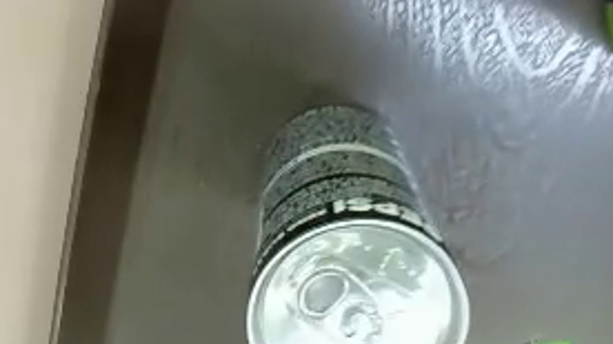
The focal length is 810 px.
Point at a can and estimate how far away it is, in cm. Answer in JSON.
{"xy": [358, 302], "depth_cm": 18.5}
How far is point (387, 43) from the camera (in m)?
0.28
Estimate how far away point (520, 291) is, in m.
0.31
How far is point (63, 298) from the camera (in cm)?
29.2
